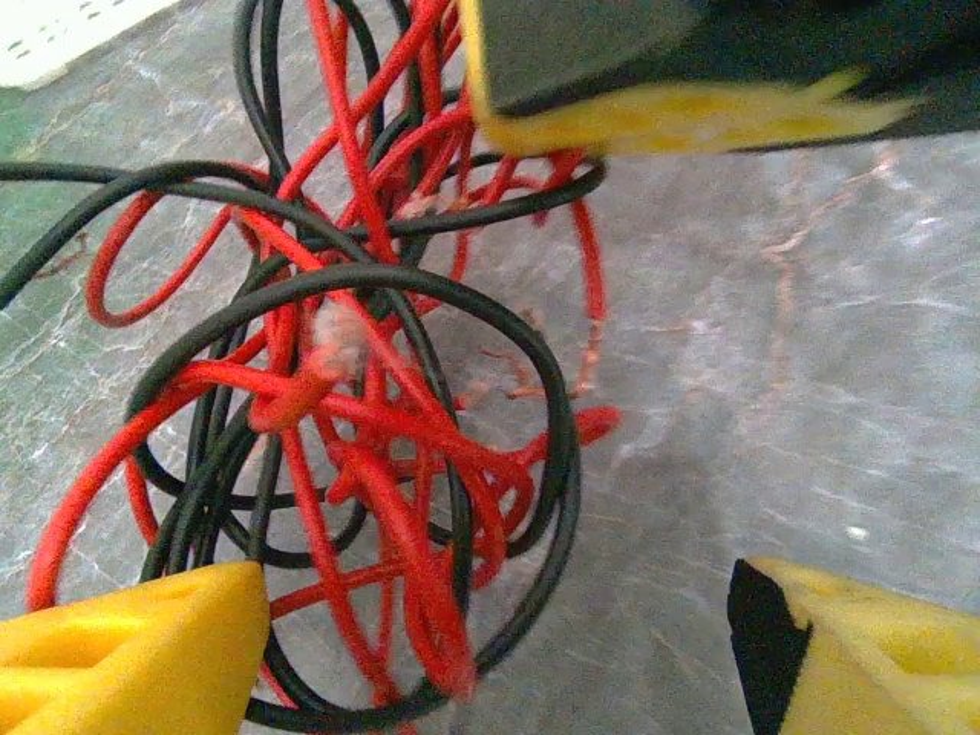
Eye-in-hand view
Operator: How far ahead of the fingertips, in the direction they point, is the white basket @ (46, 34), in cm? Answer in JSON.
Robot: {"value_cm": 19.7}
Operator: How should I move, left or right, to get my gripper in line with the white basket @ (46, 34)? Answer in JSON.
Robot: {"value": "left"}
